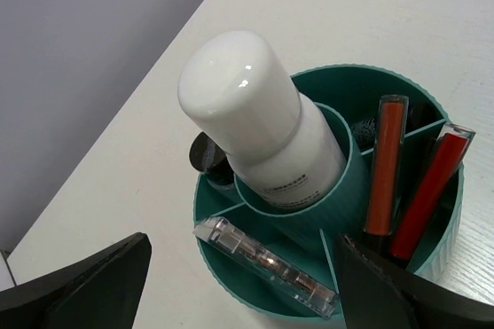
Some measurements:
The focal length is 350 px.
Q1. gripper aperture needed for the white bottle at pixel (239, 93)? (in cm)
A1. 3.3 cm

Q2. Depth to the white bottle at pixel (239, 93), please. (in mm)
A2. 105 mm

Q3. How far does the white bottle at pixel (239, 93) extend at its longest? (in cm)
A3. 7.6 cm

